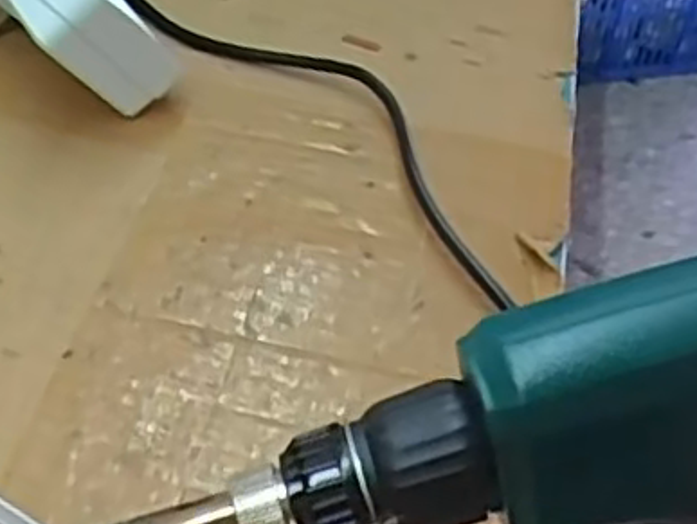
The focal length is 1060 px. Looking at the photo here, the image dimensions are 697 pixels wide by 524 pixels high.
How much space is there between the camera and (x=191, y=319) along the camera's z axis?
0.987ft

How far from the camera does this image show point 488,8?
16.94 inches

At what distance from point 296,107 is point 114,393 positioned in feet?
0.457

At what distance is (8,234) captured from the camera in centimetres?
32.0

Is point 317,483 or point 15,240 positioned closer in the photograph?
point 317,483

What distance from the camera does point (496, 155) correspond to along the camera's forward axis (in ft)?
1.206

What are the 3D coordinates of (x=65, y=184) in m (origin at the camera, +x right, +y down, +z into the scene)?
(-0.091, -0.025, 0.337)

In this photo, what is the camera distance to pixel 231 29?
0.407 metres

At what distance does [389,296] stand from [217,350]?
54mm

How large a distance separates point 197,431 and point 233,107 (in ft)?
0.460

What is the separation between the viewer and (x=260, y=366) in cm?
29.2

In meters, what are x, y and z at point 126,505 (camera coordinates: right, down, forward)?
(-0.053, 0.058, 0.257)

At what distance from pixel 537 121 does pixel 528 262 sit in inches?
3.00

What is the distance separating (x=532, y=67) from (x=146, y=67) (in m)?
0.153

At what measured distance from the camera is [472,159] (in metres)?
0.365

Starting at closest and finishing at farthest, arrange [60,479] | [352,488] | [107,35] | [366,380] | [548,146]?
[352,488]
[60,479]
[366,380]
[107,35]
[548,146]

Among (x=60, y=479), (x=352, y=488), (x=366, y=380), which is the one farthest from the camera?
(x=366, y=380)

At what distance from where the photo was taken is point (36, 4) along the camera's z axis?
0.327 meters

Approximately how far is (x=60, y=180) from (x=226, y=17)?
0.114m

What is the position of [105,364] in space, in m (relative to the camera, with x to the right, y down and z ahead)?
(-0.066, 0.027, 0.288)

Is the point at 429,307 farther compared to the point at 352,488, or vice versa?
the point at 429,307

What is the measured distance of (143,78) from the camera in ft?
1.149

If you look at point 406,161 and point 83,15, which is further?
point 406,161
